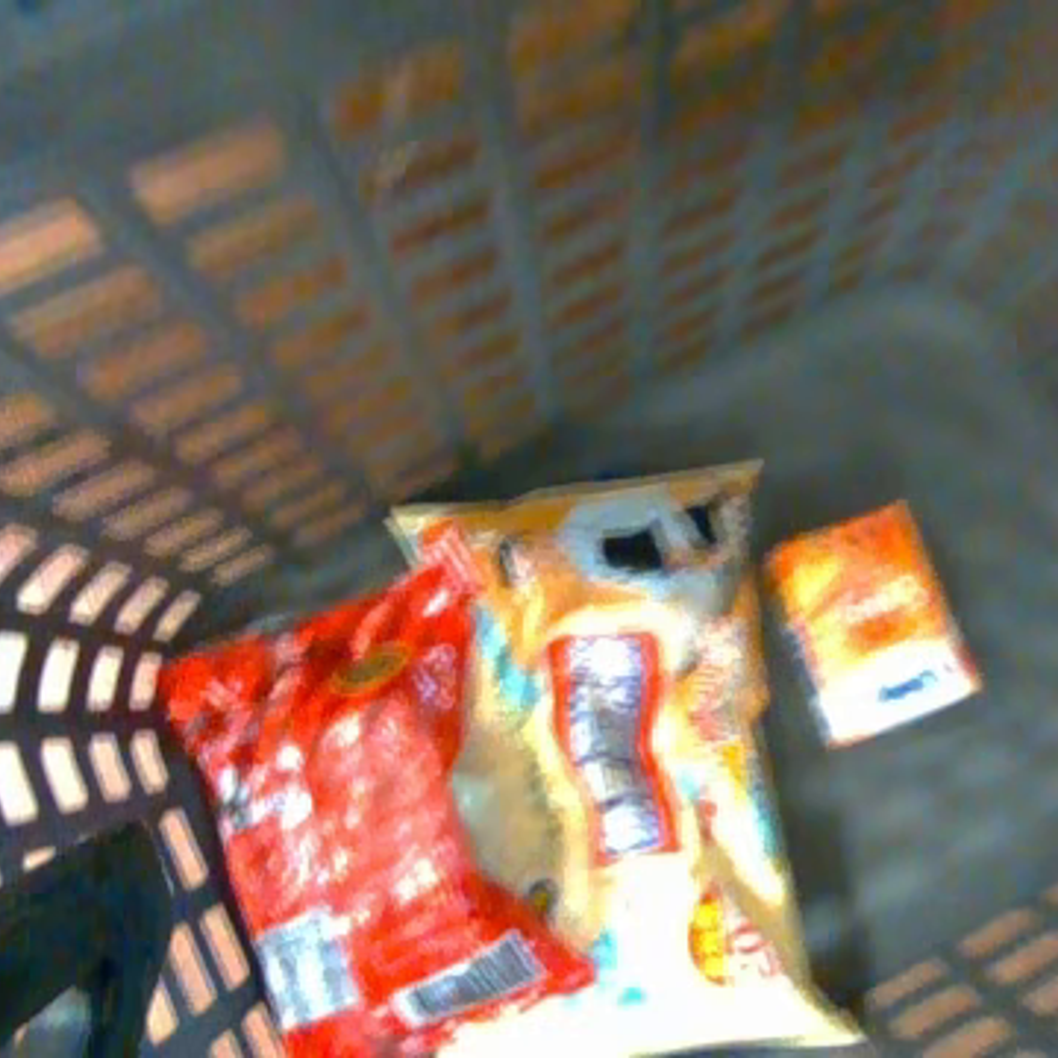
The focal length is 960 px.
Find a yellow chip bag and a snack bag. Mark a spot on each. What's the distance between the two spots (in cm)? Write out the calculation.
Yellow chip bag: pixel (618, 695), depth ≈ 31.8 cm
Snack bag: pixel (853, 574), depth ≈ 34.2 cm
Offset in the image plane ≈ 9.2 cm
Depth offset = 34.2 − 31.8 = 2.4 cm
Straight-line distance = √(offset in the image plane² + depth offset²) = √(9.2² + 2.4²) = 9.5 cm
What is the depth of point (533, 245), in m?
0.244
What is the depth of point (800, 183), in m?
0.281
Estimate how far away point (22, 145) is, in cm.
15.1
